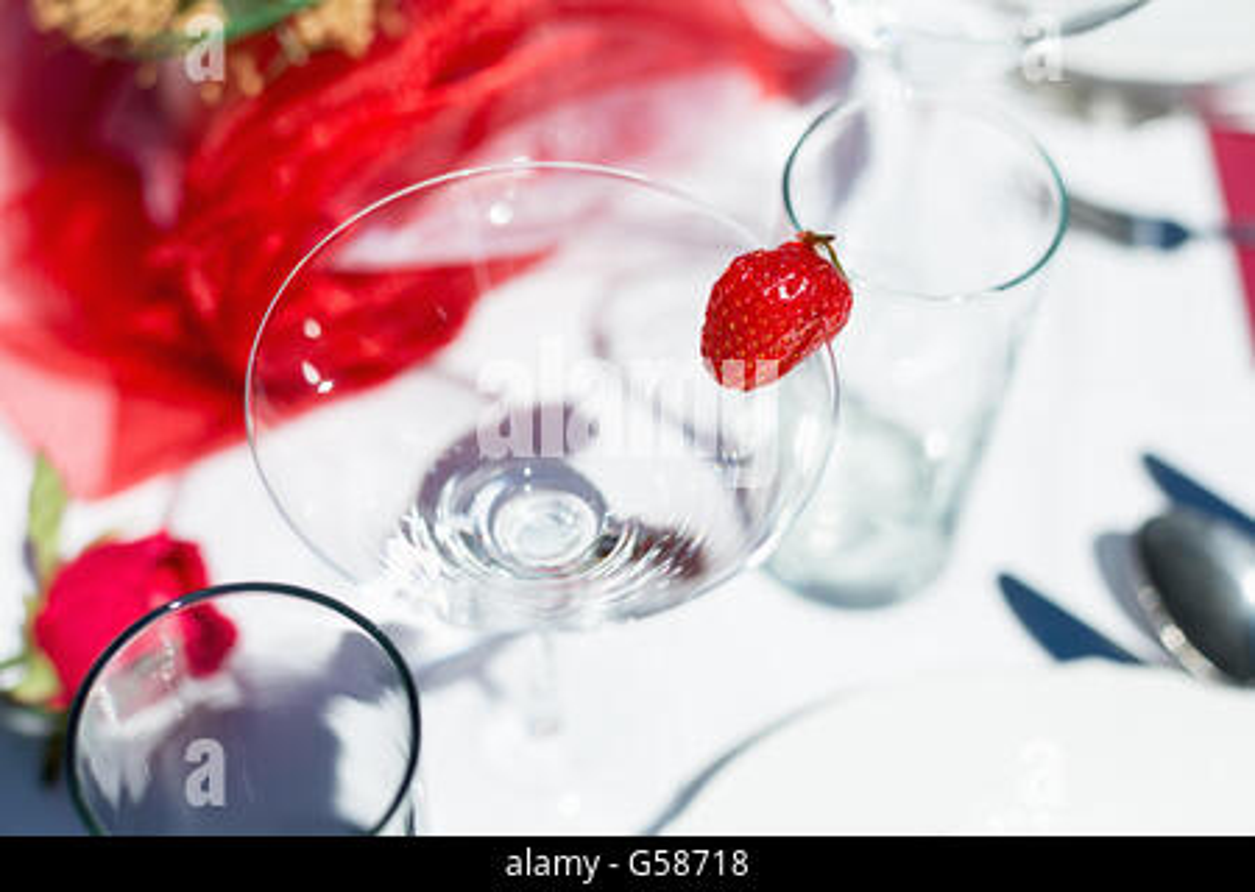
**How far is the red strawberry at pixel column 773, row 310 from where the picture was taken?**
Approx. 393 millimetres.

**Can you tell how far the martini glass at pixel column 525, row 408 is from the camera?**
Approx. 439 millimetres.

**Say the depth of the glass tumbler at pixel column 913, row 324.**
Approx. 456 millimetres.

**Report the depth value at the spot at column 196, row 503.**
Approx. 455 millimetres.

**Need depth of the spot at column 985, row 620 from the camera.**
Approx. 452 millimetres.

